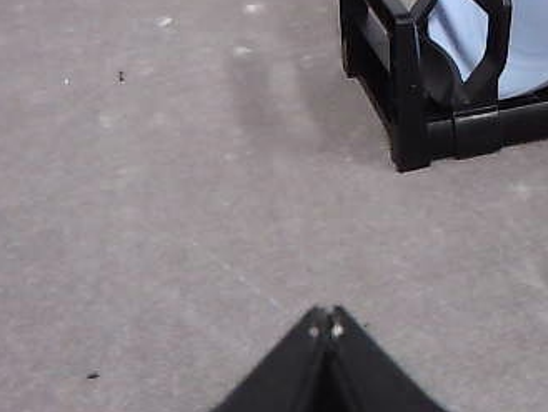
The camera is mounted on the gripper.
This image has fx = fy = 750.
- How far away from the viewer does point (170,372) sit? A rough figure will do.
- Close to 28 centimeters.
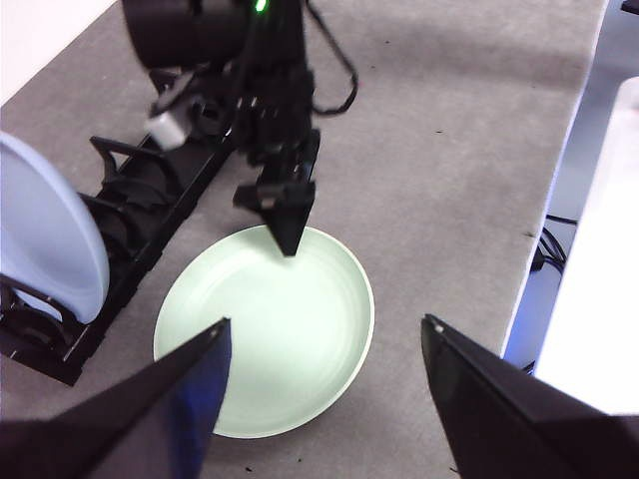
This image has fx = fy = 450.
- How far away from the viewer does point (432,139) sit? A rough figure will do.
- Close to 51 centimeters.
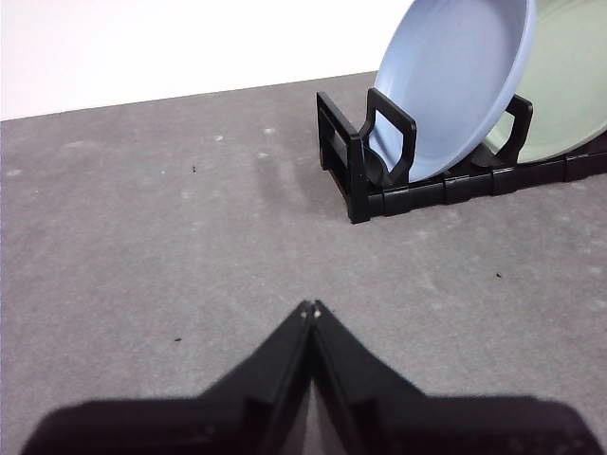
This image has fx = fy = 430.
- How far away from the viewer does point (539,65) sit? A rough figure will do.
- Close to 41 centimeters.
